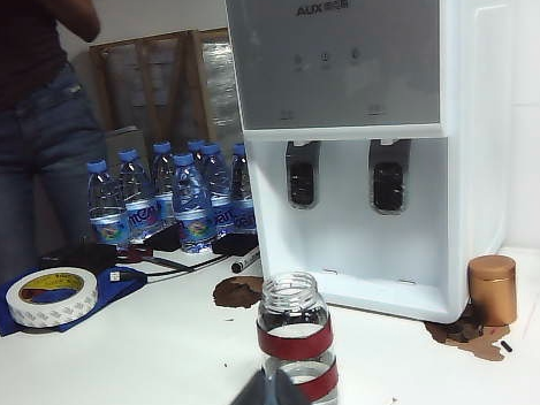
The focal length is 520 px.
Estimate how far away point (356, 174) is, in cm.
60.2
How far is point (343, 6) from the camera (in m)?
0.491
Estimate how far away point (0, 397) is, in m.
0.566
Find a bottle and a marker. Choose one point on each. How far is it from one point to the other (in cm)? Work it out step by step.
Bottle: at (136, 189), depth ≈ 97.7 cm
Marker: at (238, 264), depth ≈ 79.2 cm
Offset in the image plane ≈ 23.9 cm
Depth offset = 97.7 − 79.2 = 18.5 cm
Straight-line distance = √(offset in the image plane² + depth offset²) = √(23.9² + 18.5²) = 30.2 cm
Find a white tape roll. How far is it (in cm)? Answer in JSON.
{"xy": [29, 313], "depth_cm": 66.7}
